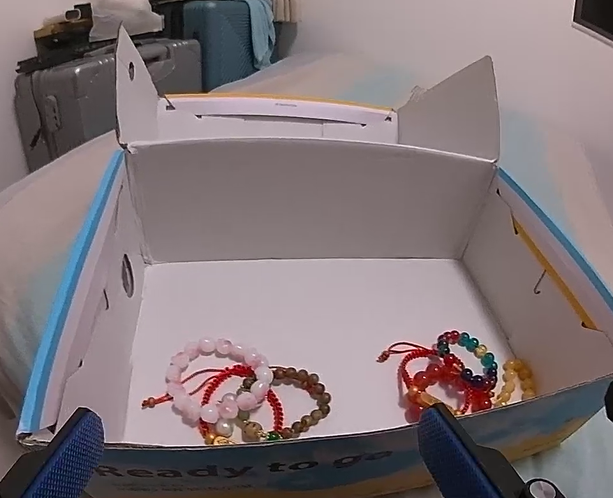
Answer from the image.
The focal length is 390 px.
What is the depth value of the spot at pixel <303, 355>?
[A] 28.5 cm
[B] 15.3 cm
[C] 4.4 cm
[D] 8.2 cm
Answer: [A]
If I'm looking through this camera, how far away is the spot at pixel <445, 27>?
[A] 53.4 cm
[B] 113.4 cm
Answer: [B]
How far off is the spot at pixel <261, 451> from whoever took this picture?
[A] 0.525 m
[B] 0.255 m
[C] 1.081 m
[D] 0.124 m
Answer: [D]
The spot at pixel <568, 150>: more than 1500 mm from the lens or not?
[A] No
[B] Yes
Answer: [A]
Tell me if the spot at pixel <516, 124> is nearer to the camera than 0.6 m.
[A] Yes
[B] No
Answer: [B]
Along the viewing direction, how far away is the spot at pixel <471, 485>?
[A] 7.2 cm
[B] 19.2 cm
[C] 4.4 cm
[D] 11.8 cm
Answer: [A]
